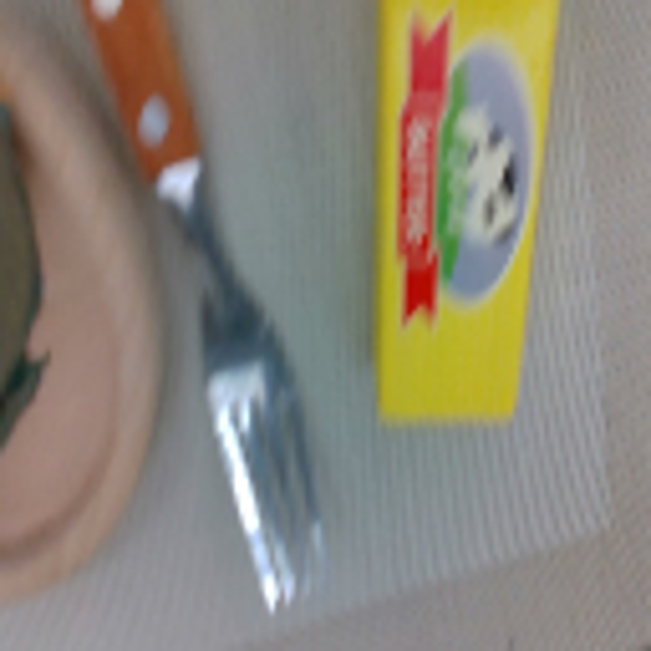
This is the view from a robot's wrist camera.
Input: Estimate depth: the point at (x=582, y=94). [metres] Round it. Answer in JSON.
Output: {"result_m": 0.18}
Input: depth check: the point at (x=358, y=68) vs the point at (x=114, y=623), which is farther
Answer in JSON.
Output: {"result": "point at (x=114, y=623)"}
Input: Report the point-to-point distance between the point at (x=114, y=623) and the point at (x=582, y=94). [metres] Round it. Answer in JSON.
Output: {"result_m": 0.21}
